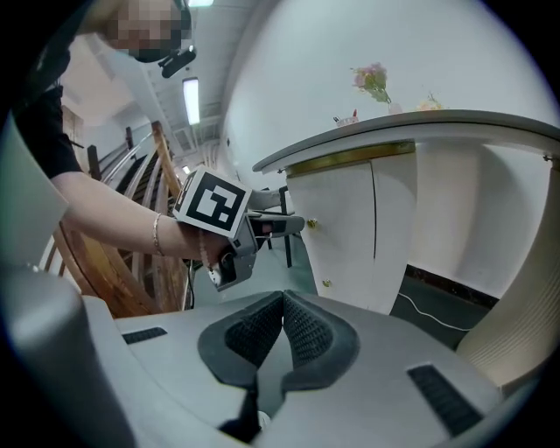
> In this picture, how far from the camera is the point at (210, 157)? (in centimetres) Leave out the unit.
384
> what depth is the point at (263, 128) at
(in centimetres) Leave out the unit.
130
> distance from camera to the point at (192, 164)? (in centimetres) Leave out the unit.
370
